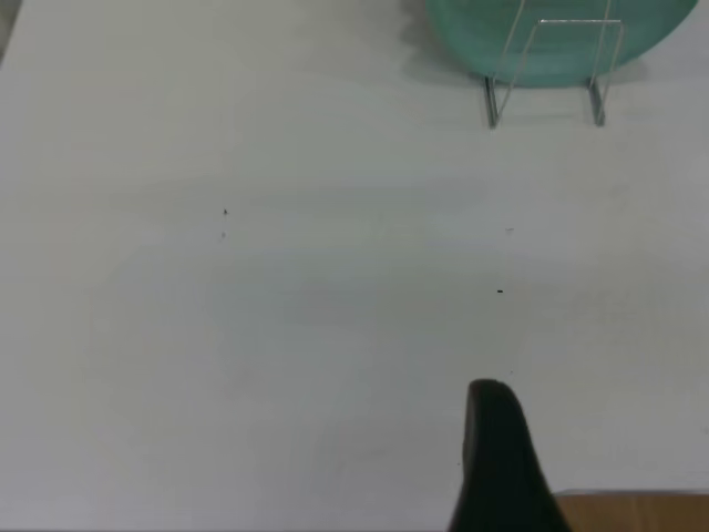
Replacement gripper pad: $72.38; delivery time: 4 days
Question: Looking at this photo, what's the depth of pixel x=387, y=139? Use a full sentence.
Answer: Seen from the camera, pixel x=387, y=139 lies at a depth of 536 mm.

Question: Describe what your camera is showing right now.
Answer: I see a mostly bare, whitish surface with a few small dark specks on it. At the top right, a green rounded object, possibly a plate, sits by a thin wire stand. A dark, finger-like shape, probably part of my gripper, rises from the bottom edge, with a brown patch in the bottom right corner.

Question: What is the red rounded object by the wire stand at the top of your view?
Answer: The rounded object by the wire stand is green, not red, and it looks like a plate or dish.

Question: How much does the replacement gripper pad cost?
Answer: $72.38

